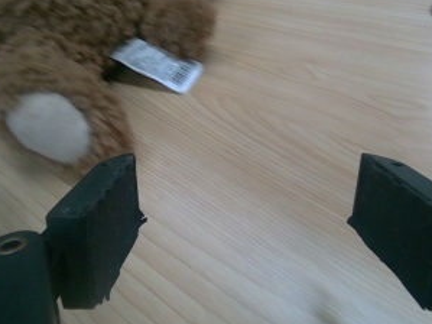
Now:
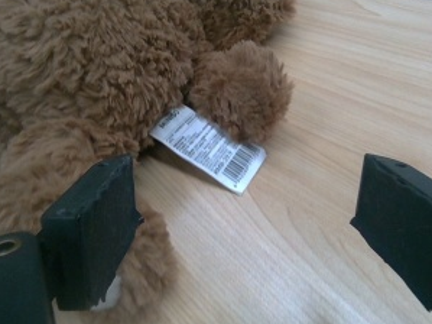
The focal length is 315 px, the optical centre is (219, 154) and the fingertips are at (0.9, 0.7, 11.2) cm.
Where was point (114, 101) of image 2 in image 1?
[79, 20]
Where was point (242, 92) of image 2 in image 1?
[178, 14]
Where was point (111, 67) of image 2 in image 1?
out of view
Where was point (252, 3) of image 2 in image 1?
out of view
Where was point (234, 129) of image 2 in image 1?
[175, 46]
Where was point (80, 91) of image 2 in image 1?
[51, 12]
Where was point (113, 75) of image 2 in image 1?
[77, 0]
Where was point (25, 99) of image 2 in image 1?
[8, 19]
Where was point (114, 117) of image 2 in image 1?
[80, 35]
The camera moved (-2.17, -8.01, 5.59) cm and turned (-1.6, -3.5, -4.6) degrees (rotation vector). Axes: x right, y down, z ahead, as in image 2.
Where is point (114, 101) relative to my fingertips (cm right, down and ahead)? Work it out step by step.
In image 1: (79, 20)
Lens distortion: small
Corrected for the turn = (79, 20) rotated by (1.6, 3.5, 4.6) degrees = (111, 3)
Parallax in y = 3 - 101 = -98 px
Pixels from centre = 3 - 154 = -151 px
Depth = (focal length * move down - pixels from centre * move ahead) / parallax = (315 * (-8.01) - (-151) * 5.59) / (-98) = (-2523.15 - (-844.09)) / (-98) = -1679.06 / (-98) = 17.1 cm
Right of the camera = (x - centre x) * depth / focal length = (114 - 219) * 17.1 / 315 = -5.7 cm
Down from the camera = (y - centre y) * depth / focal length = (101 - 154) * 17.1 / 315 = -2.9 cm
Offset = (right, down, depth) - fingertips = (-5.7, -2.9, 17.1) - (0.9, 0.7, 11.2) = (-6.6, -3.6, 5.9) cm
Between the fingers? no
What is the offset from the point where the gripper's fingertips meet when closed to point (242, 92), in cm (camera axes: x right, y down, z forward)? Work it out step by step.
In image 1: (178, 14)
Lens distortion: small
Corrected for the turn = (178, 14) rotated by (1.6, 3.5, 4.6) degrees = (209, 2)
Parallax in y = 2 - 92 = -90 px
Pixels from centre = 2 - 154 = -152 px
Depth = (focal length * move down - pixels from centre * move ahead) / parallax = (315 * (-8.01) - (-152) * 5.59) / (-90) = (-2523.15 - (-849.68)) / (-90) = -1673.47 / (-90) = 18.6 cm
Right of the camera = (x - centre x) * depth / focal length = (242 - 219) * 18.6 / 315 = 1.4 cm
Down from the camera = (y - centre y) * depth / focal length = (92 - 154) * 18.6 / 315 = -3.7 cm
Offset = (right, down, depth) - fingertips = (1.4, -3.7, 18.6) - (0.9, 0.7, 11.2) = (0.5, -4.4, 7.4) cm
Between the fingers? no
